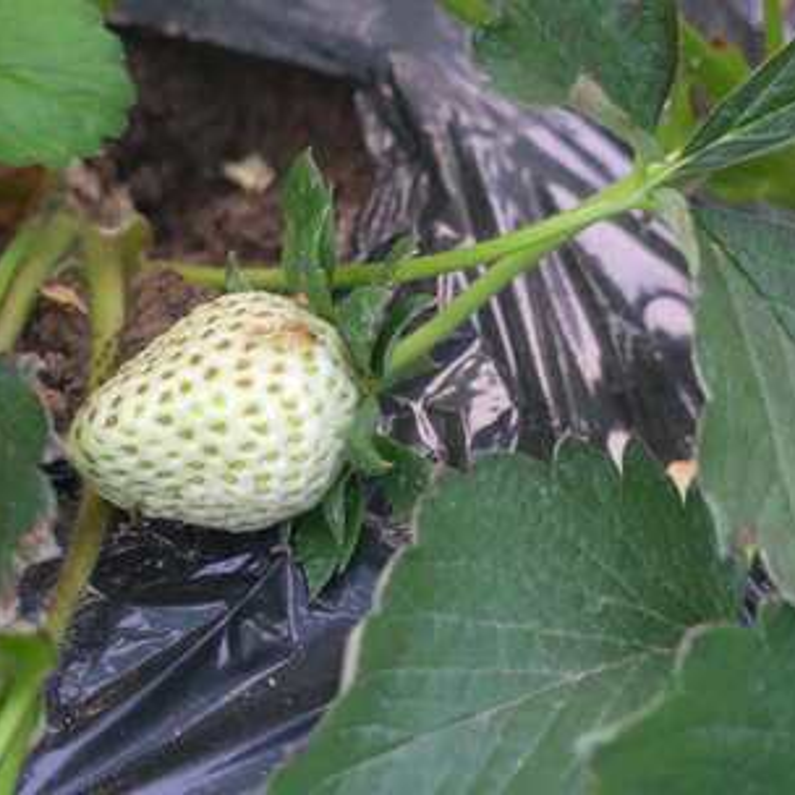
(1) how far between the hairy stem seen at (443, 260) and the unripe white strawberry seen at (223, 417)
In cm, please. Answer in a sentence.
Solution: The Euclidean distance from the hairy stem seen at (443, 260) to the unripe white strawberry seen at (223, 417) measures 3.5 centimetres.
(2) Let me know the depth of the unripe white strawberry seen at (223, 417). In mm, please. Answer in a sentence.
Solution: The z-distance from the camera to the unripe white strawberry seen at (223, 417) is 311 millimetres.
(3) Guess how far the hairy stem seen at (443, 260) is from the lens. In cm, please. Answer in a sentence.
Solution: The distance between the lens and the hairy stem seen at (443, 260) is 32.3 centimetres.
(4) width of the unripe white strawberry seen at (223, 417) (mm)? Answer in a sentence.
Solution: Width-wise, the unripe white strawberry seen at (223, 417) comes in at 27 millimetres.
